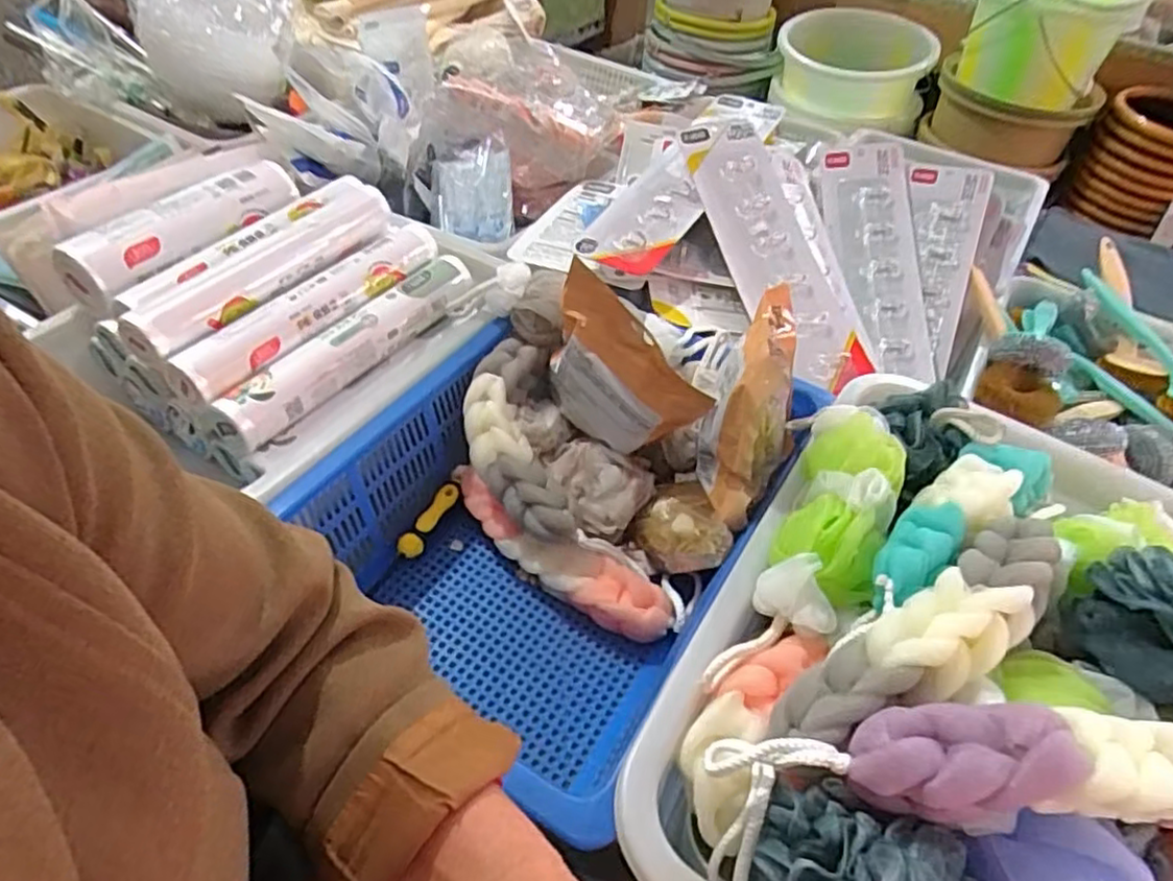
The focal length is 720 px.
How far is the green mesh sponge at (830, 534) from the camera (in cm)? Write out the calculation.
Edge pixels: (874, 411), (802, 627)
True size ≈ 17.5 cm
Size in pixels = √((874 − 802)² + (627 − 411)²) = 228 px
Distance from the camera = focal length × true size / size in pixels = 720 × 17.5 / 228 = 55.3 cm
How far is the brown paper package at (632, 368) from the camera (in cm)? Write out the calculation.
Edge pixels: (571, 262), (709, 411)
True size ≈ 19.8 cm
Size in pixels = √((709 − 571)² + (411 − 262)²) = 203 px
Distance from the camera = focal length × true size / size in pixels = 720 × 19.8 / 203 = 70.2 cm
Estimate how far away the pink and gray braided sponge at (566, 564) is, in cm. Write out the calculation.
Edge pixels: (455, 479), (676, 619)
True size ≈ 25.1 cm
Size in pixels = √((676 − 455)² + (619 − 479)²) = 262 px
Distance from the camera = focal length × true size / size in pixels = 720 × 25.1 / 262 = 69.0 cm
